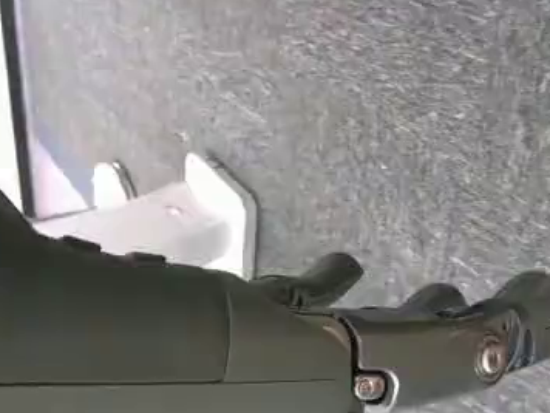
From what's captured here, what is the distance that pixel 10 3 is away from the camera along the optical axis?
9.801 feet

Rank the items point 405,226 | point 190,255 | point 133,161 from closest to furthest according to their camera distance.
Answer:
point 405,226, point 190,255, point 133,161

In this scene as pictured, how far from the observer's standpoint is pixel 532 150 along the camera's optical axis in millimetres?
744

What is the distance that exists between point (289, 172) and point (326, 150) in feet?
0.457

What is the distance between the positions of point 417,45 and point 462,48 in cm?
8.6

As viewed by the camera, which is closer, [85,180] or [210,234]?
[210,234]

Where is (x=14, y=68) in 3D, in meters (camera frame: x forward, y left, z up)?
(3.103, 1.059, 0.574)

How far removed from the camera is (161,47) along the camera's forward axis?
1.683 metres

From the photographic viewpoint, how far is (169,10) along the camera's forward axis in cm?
161.0

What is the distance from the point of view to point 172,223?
4.691 feet

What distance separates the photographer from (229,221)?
141.6 cm

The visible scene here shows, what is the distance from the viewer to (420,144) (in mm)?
920

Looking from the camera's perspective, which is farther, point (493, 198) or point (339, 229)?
point (339, 229)

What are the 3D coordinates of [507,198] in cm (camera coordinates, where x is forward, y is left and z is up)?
(79.0, -28.6, 1.0)

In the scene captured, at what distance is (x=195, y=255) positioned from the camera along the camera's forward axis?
55.02 inches

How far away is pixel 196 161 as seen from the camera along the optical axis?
1.515 metres

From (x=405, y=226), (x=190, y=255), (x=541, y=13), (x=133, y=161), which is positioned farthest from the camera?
(x=133, y=161)

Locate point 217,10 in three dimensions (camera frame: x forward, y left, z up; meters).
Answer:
(1.406, 0.108, 0.394)

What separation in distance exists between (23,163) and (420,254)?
8.789 feet

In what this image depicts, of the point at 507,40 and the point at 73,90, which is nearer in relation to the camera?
the point at 507,40

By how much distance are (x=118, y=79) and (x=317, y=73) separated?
102.1 centimetres

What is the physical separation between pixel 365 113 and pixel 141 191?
110.9 cm

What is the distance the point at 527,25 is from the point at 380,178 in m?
0.359
